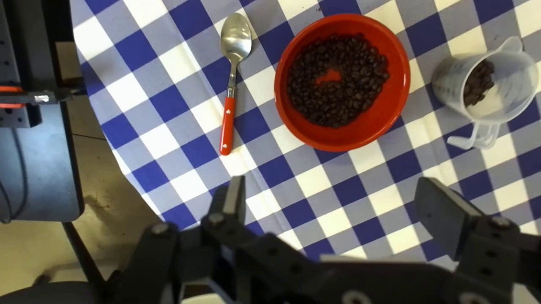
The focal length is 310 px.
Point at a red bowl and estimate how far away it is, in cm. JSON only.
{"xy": [399, 80], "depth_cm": 38.1}
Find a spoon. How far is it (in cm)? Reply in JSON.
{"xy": [230, 114], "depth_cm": 43.6}
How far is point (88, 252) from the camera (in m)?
1.38
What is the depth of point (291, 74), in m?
0.40
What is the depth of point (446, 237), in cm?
13.5
